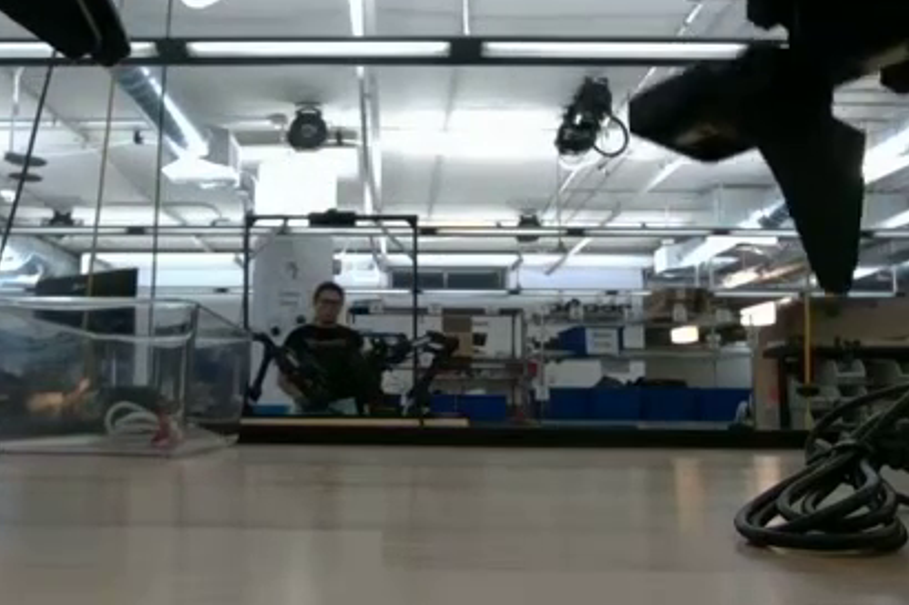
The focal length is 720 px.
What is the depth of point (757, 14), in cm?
25.5
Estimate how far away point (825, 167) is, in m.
0.26
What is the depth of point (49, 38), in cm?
21.0
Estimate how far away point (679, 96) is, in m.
0.28
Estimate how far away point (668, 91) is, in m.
0.29
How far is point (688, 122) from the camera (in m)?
0.31
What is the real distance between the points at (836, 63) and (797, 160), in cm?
3.8
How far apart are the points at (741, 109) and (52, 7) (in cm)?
23.0
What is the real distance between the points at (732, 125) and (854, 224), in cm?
5.5
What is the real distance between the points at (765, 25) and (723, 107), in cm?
3.1
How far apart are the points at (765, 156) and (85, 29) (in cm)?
23.2
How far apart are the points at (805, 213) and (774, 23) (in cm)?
7.0
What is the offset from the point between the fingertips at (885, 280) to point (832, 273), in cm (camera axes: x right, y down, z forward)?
-0.9, -0.3, 1.2
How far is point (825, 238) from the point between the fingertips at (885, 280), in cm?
2.3
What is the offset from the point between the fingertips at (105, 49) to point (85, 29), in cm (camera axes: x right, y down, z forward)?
0.3, 0.3, -2.3
